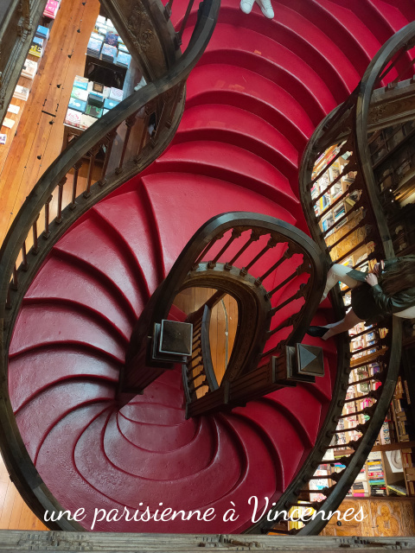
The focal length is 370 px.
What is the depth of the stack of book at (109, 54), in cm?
434.4
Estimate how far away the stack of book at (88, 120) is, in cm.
387.3
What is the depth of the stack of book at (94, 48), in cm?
431.6
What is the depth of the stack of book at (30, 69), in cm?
442.2
